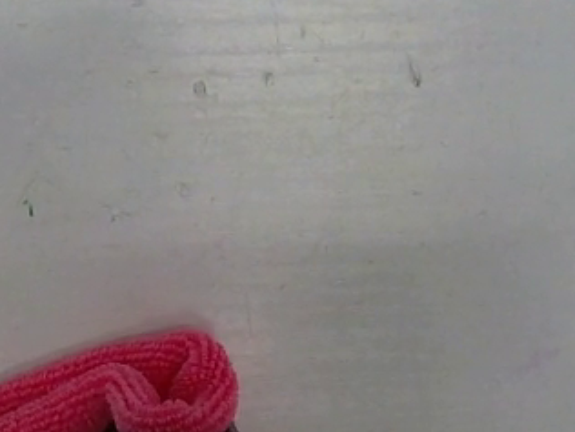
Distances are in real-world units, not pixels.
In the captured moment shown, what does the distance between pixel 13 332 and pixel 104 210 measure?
0.031 metres

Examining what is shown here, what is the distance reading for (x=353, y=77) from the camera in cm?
14.7

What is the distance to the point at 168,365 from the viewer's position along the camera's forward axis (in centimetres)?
14.0

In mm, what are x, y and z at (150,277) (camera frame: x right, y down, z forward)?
(-28, 13, 143)

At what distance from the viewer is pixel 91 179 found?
0.137 metres

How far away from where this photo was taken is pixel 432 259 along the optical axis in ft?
0.520

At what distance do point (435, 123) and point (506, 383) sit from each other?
0.209ft

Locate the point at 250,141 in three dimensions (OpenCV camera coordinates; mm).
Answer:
(-8, -15, 144)

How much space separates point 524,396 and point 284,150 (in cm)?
8.3

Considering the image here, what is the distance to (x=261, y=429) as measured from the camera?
0.508 feet

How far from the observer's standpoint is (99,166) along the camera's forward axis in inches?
5.41

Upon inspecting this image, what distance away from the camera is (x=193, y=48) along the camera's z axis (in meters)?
0.138

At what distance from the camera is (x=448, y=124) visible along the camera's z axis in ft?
0.505

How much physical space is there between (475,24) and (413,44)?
0.013 m

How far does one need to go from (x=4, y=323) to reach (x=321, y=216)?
2.70 inches

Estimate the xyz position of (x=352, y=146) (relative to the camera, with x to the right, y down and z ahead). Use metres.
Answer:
(0.013, -0.014, 0.150)

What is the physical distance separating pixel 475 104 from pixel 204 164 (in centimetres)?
5.8

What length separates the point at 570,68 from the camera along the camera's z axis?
0.520 ft

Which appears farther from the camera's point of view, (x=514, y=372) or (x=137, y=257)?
(x=514, y=372)

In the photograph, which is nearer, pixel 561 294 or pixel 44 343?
pixel 44 343
